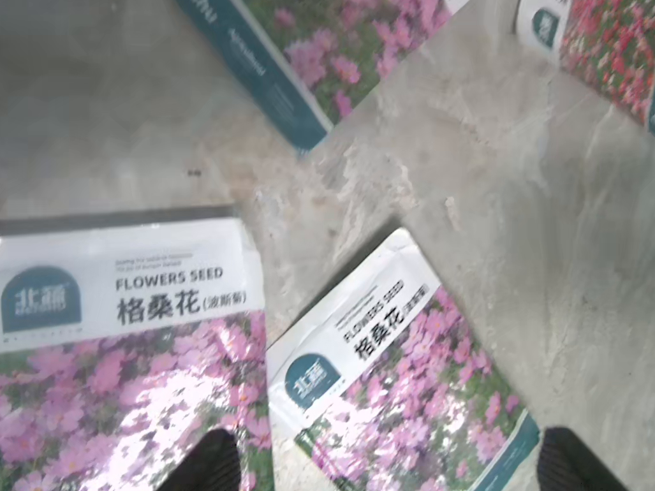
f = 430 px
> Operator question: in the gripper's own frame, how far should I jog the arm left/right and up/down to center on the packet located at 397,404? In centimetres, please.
Right 0.6 centimetres and down 12.4 centimetres.
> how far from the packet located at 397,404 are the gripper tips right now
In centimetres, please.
16.6 centimetres.
